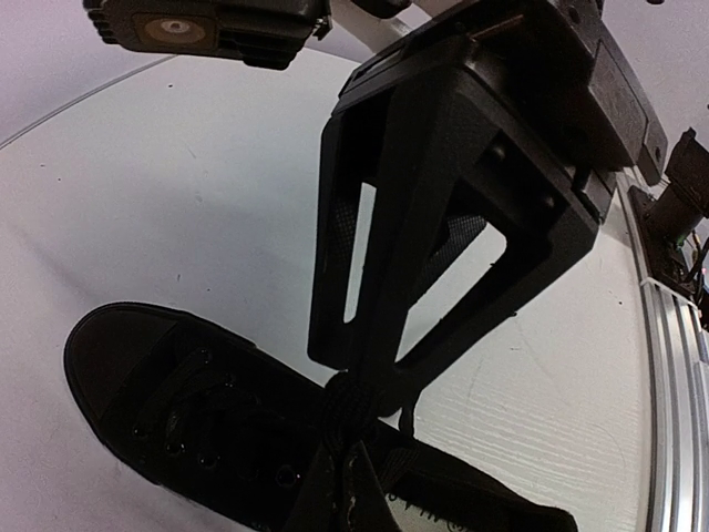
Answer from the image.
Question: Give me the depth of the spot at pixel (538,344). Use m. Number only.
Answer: 0.250

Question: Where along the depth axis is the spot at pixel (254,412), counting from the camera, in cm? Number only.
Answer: 14.0

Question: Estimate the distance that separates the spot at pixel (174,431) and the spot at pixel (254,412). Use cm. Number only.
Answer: 3.5

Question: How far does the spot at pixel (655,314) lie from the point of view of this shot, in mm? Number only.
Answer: 284

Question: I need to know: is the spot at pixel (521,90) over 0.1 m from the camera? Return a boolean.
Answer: False

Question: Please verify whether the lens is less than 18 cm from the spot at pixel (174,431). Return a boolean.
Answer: True

